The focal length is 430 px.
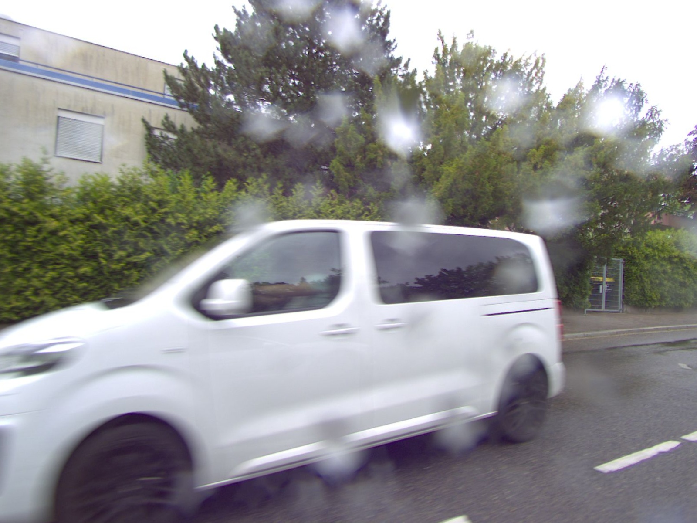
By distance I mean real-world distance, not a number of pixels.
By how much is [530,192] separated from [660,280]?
39.6 feet

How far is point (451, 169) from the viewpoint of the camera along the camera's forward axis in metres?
9.80

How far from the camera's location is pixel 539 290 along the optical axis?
411 centimetres

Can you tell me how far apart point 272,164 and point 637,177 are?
10.1 metres

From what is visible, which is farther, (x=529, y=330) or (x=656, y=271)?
(x=656, y=271)

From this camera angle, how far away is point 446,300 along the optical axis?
3516 mm

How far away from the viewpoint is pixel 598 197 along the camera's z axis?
501 inches

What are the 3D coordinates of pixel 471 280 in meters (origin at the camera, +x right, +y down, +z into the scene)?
(1.02, 0.16, 3.60)

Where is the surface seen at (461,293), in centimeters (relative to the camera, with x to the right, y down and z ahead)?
(93, 25, 354)

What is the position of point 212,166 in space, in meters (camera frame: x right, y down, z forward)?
(-4.07, -2.72, 12.70)

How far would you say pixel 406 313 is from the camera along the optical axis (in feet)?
10.8

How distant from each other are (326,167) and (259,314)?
1052 cm

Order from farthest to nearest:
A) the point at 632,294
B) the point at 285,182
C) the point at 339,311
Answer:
the point at 632,294, the point at 285,182, the point at 339,311

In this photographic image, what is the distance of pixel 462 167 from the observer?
10.4 m

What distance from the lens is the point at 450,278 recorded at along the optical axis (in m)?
3.58

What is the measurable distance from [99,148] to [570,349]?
16.6 metres

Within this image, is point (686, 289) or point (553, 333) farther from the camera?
point (686, 289)

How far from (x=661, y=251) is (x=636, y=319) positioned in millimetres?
6110

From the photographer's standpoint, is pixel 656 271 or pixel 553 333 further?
pixel 656 271

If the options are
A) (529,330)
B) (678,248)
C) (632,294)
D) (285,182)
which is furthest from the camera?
(678,248)

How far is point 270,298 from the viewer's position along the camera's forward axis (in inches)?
109

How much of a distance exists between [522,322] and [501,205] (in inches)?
327

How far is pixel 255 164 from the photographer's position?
12265 millimetres
